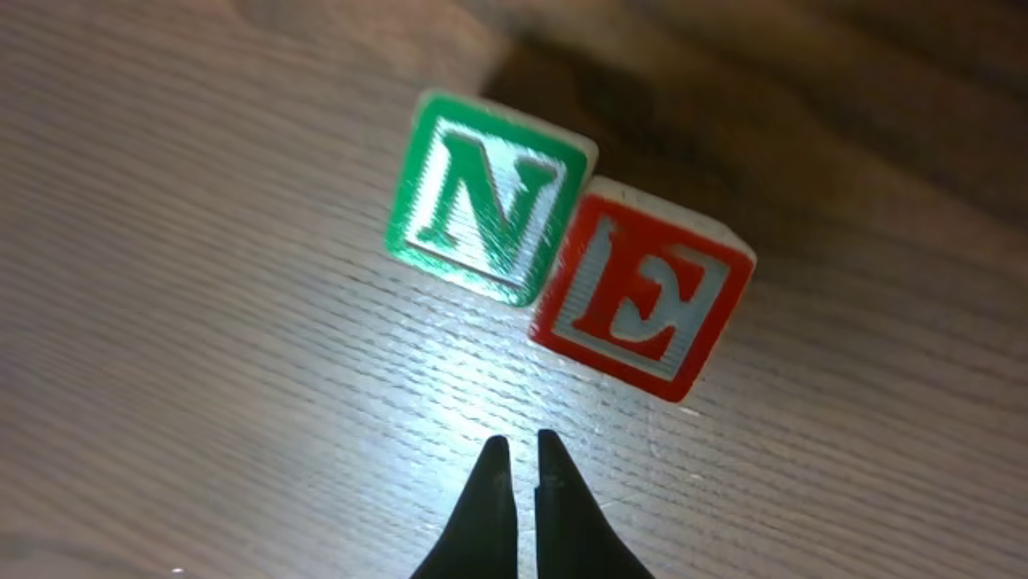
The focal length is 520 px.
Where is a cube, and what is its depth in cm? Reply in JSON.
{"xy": [498, 168], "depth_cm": 8.5}
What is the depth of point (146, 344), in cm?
15.0
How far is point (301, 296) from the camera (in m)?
0.135
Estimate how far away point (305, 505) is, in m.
0.155
